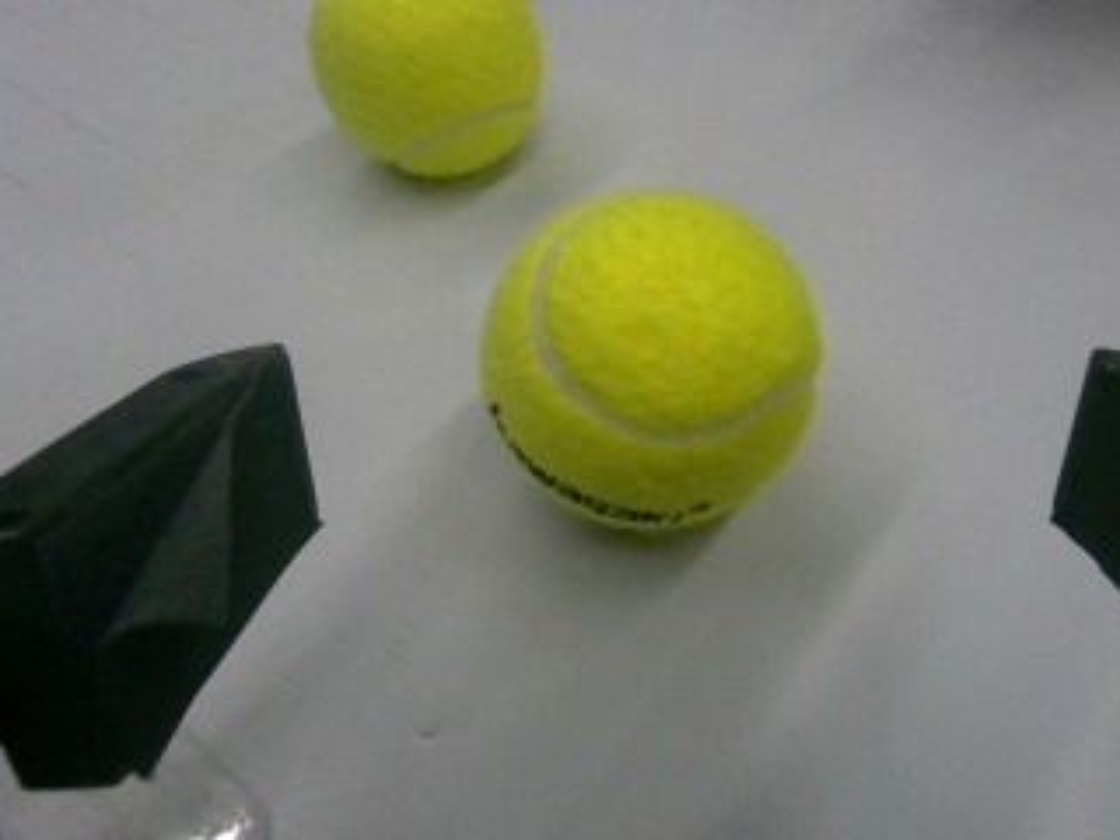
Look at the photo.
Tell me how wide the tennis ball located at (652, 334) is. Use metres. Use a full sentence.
A gripper closing on the tennis ball located at (652, 334) needs an opening of about 0.060 m.
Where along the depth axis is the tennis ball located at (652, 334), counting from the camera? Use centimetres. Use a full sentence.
The z-distance from the camera to the tennis ball located at (652, 334) is 12.1 cm.
